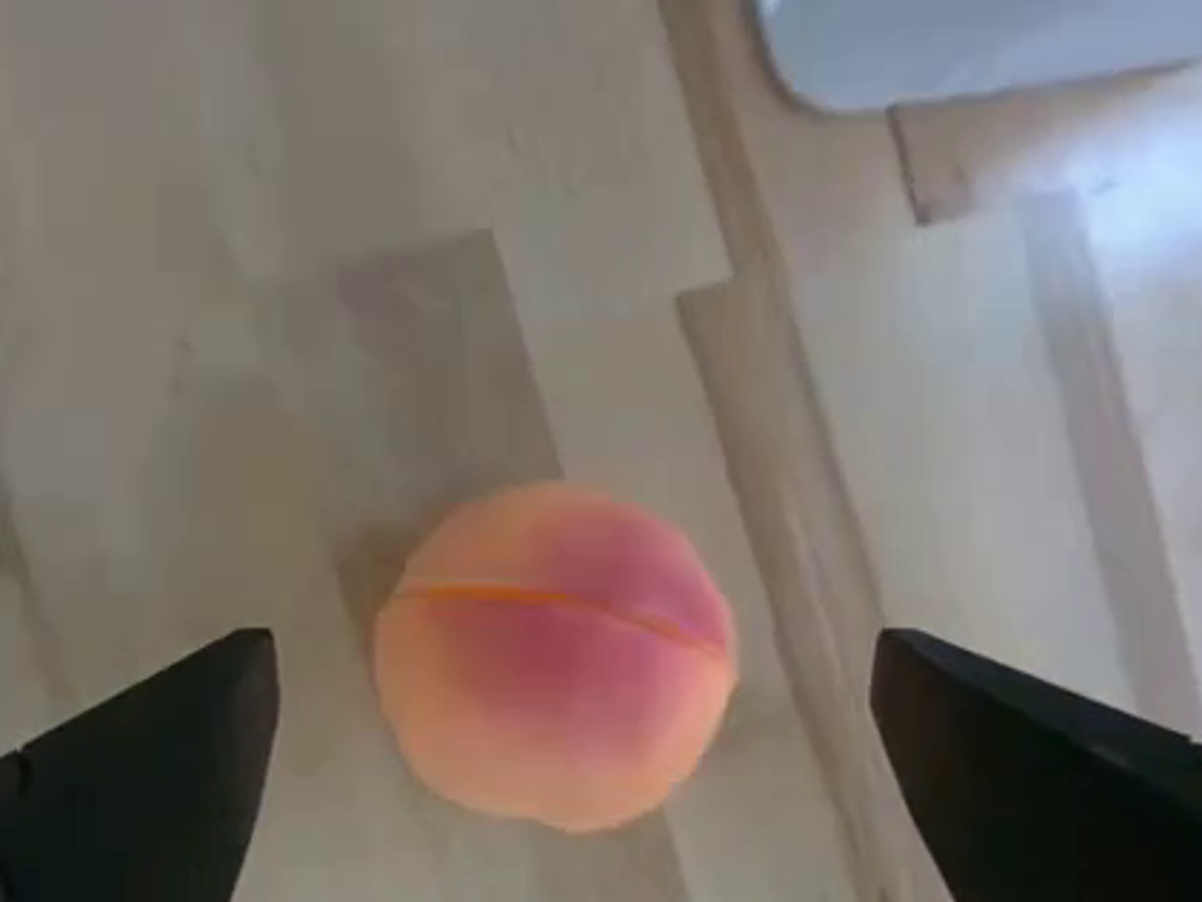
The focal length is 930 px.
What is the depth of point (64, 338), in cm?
14.2
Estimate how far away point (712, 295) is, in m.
0.17
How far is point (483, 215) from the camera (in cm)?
16.1
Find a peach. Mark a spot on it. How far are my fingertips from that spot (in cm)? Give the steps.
Where the fingertips would meet: pixel (605, 671), depth ≈ 10.9 cm
Peach: pixel (555, 655), depth ≈ 12.4 cm
Ahead = object depth - fingertip depth = 12.4 - 10.9 = 1.5 cm
Right of the fingertips ≈ -0.5 cm
Down from the fingertips ≈ 0.0 cm
Distance = √(ahead² + right² + down²) = √(1.5² + (-0.5)² + 0.0²) = 1.6 cm
